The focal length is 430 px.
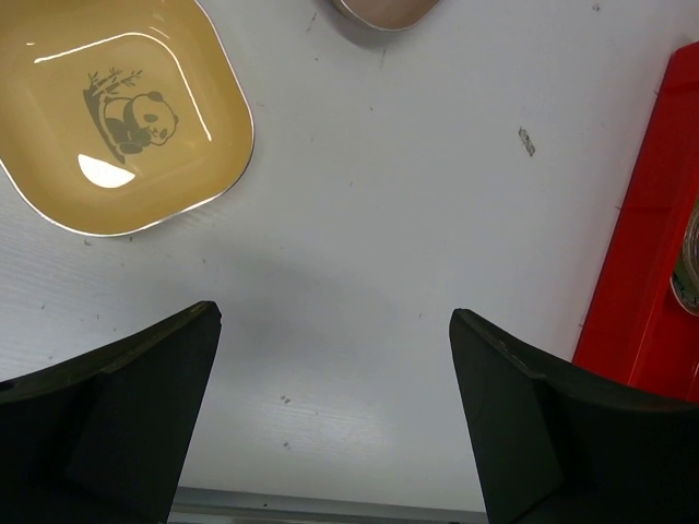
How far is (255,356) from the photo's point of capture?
1.115 feet

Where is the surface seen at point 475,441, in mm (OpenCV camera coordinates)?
(35, 49, 120)

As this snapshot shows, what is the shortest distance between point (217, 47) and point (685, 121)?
480 millimetres

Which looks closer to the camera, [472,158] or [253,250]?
[253,250]

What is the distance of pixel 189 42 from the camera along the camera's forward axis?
279mm

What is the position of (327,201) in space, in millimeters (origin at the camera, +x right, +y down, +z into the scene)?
(-18, -52, 348)

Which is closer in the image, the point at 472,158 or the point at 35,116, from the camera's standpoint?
the point at 35,116

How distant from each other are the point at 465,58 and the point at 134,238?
31.7 centimetres

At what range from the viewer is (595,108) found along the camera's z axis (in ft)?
1.509

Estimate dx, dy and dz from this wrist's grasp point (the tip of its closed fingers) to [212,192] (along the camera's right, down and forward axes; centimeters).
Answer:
(-8.4, -6.5, 13.3)

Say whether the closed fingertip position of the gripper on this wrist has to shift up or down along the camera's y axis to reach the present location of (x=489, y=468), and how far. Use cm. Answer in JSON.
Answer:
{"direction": "down", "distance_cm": 3.4}

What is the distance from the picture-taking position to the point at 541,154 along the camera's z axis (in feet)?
1.430

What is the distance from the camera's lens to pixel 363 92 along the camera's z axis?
1.144 ft

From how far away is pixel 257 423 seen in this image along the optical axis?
0.348m

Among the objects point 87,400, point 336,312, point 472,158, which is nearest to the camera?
point 87,400

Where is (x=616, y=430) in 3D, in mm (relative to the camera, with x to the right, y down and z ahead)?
(35, 22, 56)

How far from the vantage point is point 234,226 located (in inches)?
12.63

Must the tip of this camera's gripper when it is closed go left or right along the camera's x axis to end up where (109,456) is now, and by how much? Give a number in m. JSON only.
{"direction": "left", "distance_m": 0.041}

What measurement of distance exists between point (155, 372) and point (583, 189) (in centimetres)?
48.8

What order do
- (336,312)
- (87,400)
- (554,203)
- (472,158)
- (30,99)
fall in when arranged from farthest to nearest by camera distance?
(554,203)
(472,158)
(336,312)
(30,99)
(87,400)

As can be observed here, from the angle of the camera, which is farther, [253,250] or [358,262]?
[358,262]

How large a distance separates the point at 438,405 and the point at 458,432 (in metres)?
0.044

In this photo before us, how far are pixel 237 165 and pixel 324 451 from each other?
9.98 inches

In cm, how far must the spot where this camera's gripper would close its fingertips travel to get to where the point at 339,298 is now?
21.4

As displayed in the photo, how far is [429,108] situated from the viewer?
37.6 centimetres

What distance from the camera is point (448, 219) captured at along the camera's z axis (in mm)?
399

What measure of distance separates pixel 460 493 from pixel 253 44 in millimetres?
465
